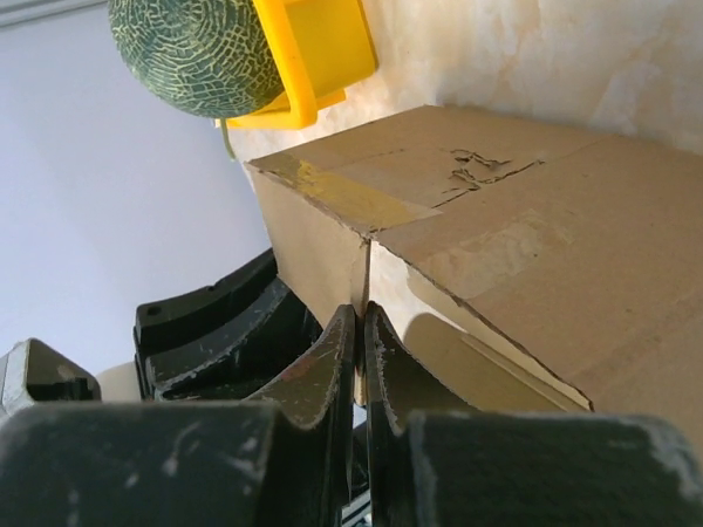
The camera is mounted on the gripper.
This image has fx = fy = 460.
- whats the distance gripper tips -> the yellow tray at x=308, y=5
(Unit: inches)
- 6.9 inches
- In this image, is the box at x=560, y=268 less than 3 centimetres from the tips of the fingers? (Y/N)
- N
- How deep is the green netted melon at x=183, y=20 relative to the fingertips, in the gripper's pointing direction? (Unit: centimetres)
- 17.6 centimetres
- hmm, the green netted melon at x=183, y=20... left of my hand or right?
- left
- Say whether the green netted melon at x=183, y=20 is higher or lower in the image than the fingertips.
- higher
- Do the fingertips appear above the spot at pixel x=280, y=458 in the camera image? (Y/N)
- Y
